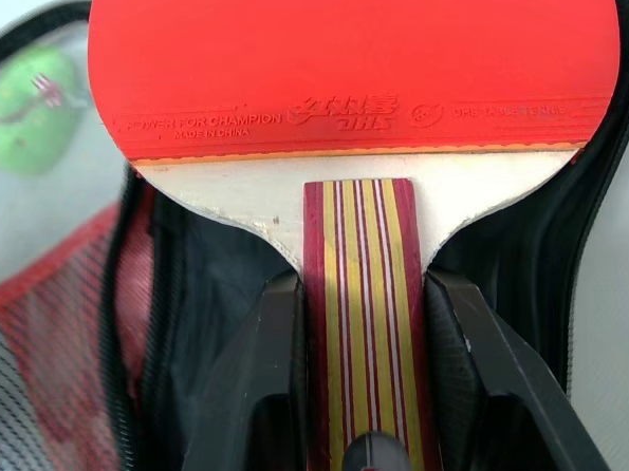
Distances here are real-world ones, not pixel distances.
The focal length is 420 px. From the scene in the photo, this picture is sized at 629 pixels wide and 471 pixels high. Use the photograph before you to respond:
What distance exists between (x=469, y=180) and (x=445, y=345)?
1.68 inches

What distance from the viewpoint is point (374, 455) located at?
68 millimetres

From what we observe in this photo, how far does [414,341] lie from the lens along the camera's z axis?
0.08 meters

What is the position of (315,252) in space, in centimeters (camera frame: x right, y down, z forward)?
(0.0, 0.4, 8.6)

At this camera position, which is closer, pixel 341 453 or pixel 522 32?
pixel 341 453

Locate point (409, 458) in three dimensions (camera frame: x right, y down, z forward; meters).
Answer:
(0.016, 0.038, 0.070)

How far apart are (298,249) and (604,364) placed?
0.263 ft

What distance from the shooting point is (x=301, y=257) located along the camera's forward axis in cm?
8.7

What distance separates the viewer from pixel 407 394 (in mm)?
74

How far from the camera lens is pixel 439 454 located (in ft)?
0.23

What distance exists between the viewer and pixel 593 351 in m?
0.10

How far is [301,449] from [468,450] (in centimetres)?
2.5

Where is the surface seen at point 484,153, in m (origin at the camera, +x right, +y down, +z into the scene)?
(0.040, -0.019, 0.098)

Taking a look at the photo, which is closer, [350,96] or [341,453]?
[341,453]

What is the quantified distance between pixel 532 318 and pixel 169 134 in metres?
0.10

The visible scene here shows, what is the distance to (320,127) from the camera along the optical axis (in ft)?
0.33

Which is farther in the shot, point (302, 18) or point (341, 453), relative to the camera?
point (302, 18)

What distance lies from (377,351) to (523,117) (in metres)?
0.07

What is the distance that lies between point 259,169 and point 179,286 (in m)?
0.04

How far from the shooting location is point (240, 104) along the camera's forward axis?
103 mm

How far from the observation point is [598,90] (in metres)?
0.10
